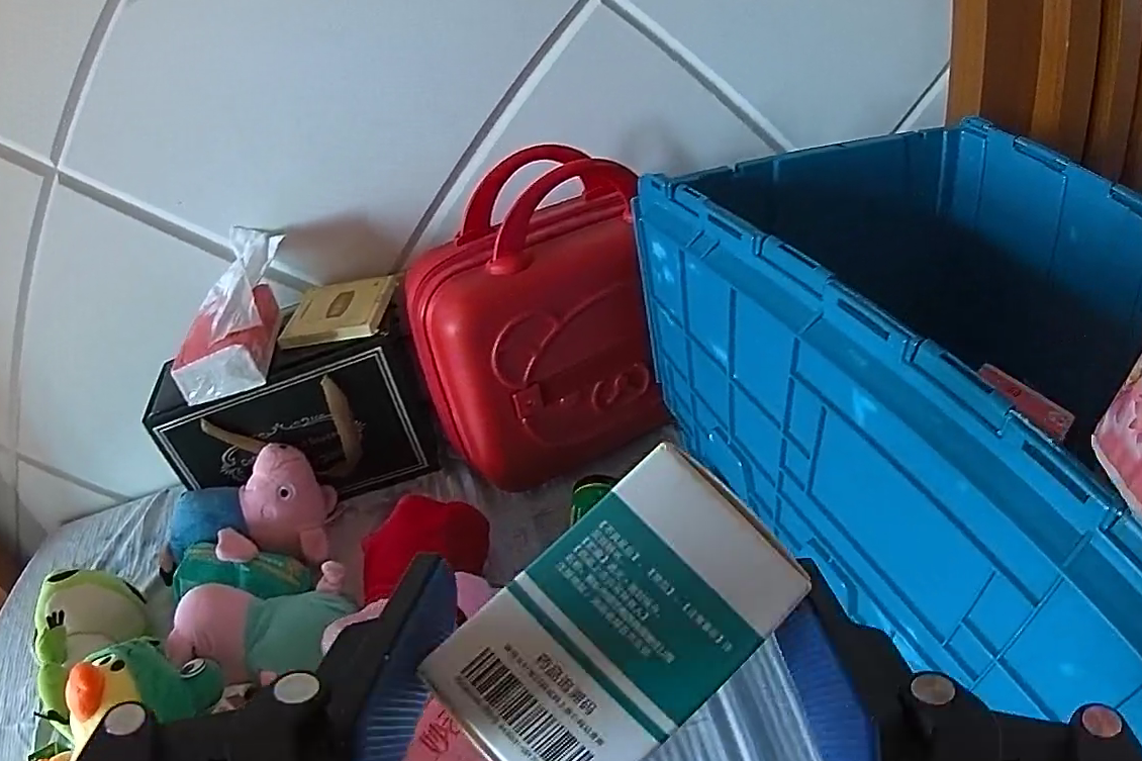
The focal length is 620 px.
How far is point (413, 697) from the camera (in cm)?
8.9
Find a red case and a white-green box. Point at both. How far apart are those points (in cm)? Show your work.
Red case: at (528, 318), depth: about 48.9 cm
White-green box: at (629, 624), depth: about 9.3 cm
Gap across the image: about 12.4 cm
Depth gap = 48.9 - 9.3 = 39.6 cm
Total distance = sqrt(gap across the image^2 + depth gap^2) = sqrt(12.4^2 + 39.6^2) = 41.5 cm
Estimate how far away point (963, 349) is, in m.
0.626
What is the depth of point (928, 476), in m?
0.245
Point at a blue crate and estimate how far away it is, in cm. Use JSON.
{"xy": [831, 295], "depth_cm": 29.0}
